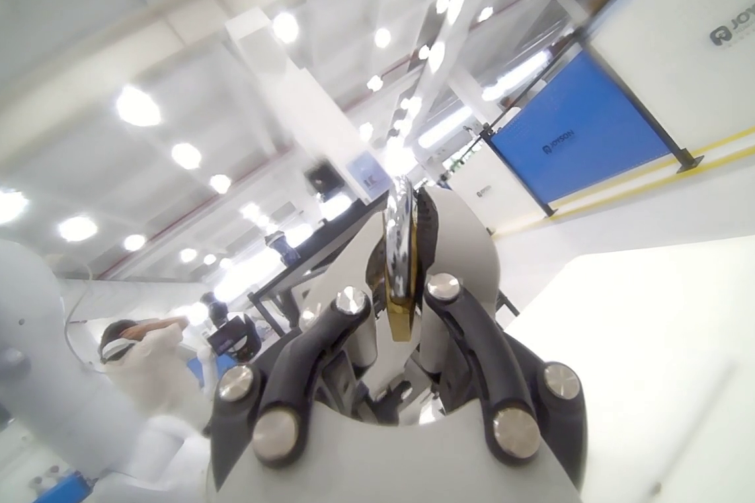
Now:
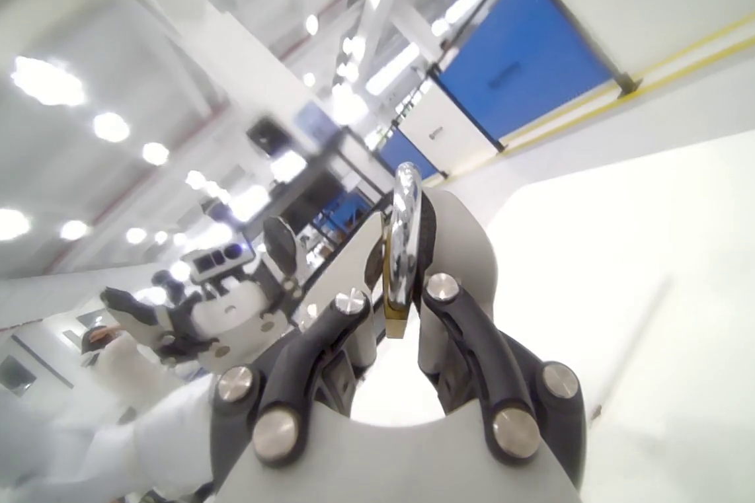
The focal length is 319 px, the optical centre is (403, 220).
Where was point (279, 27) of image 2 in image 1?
[346, 83]
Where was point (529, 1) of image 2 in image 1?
[586, 74]
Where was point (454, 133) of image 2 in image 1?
[502, 193]
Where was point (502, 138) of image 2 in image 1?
[551, 202]
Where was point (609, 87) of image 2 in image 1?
[667, 161]
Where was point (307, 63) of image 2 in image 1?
[366, 116]
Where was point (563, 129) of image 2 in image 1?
[616, 199]
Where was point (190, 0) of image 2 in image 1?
[274, 56]
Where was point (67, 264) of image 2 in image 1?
[121, 273]
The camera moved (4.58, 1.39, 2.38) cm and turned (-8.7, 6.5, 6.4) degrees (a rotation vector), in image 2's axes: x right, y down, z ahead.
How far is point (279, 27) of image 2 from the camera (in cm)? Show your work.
In image 1: (346, 83)
Lens distortion: small
With the camera's turn undone = (346, 83) rotated by (8.7, -6.5, -6.4) degrees = (282, 26)
Shift in x = 282 - 279 = 3 px, too small to triangulate
Estimated depth ≈ 447.4 cm
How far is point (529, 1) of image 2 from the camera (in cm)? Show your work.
In image 1: (586, 74)
Lens distortion: too large to triangulate
Estimated depth ≈ 209.5 cm
